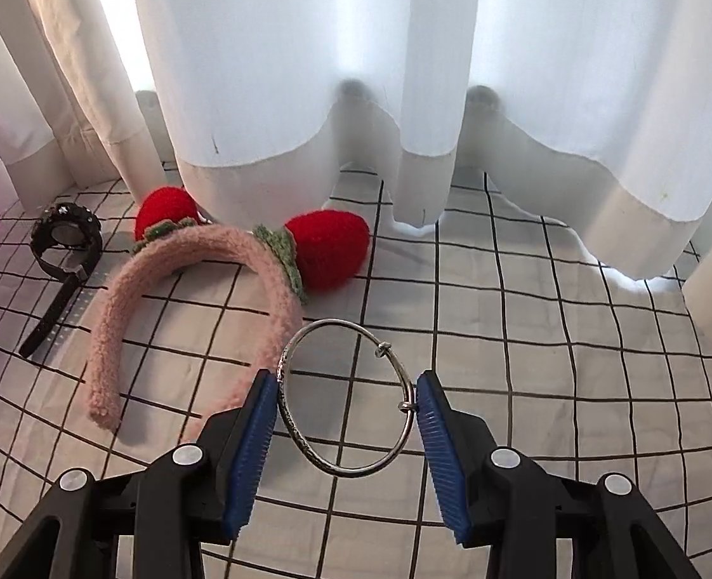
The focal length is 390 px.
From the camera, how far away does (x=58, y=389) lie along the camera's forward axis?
0.697 feet

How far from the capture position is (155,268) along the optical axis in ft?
0.825

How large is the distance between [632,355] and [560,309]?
0.221 feet

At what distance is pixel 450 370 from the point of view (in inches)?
8.93

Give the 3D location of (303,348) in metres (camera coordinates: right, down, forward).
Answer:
(-0.032, 0.037, 0.237)

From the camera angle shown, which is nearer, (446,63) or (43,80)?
(446,63)

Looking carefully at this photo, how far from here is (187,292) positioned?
0.861ft

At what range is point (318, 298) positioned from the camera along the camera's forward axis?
25.9 centimetres

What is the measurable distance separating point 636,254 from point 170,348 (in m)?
0.346

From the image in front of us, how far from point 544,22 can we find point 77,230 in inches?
15.13

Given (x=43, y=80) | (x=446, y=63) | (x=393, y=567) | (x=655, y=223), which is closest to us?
(x=393, y=567)

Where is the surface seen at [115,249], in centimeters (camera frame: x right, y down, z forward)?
(-20.5, -3.4, 28.8)

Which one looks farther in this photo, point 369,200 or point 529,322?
point 369,200

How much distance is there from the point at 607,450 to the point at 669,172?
0.186 meters

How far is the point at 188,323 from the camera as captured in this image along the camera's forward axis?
0.811 feet

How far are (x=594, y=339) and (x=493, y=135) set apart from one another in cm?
17.6

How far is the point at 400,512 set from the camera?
0.590 feet

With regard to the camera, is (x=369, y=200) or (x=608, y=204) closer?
(x=608, y=204)

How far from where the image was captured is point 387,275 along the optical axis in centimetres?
26.9

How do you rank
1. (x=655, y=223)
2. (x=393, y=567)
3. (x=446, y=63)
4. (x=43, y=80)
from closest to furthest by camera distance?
(x=393, y=567) < (x=446, y=63) < (x=655, y=223) < (x=43, y=80)

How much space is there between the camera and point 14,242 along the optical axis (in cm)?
30.3

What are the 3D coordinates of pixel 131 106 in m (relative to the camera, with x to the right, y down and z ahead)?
(-0.181, -0.149, 0.253)

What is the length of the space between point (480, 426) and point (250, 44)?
205 millimetres
